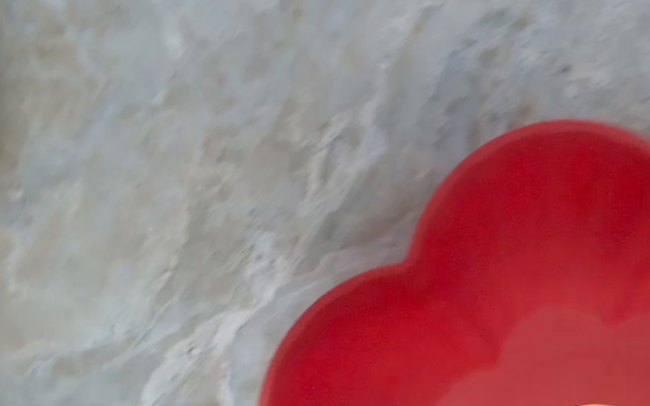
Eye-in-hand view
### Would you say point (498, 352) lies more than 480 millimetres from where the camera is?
No

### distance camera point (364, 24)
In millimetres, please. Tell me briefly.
In camera coordinates, point (364, 24) has a depth of 216 millimetres.

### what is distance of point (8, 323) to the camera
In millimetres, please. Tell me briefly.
From the lens, point (8, 323) is about 237 millimetres away.

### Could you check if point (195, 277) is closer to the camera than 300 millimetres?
Yes

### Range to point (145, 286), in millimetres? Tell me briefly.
The estimated depth of point (145, 286) from the camera is 227 millimetres.

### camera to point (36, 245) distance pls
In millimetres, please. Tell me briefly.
The depth of point (36, 245) is 237 millimetres.

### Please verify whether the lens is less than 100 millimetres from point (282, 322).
No

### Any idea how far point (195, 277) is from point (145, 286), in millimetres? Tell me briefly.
From point (195, 277) to point (145, 286) it is 21 millimetres.

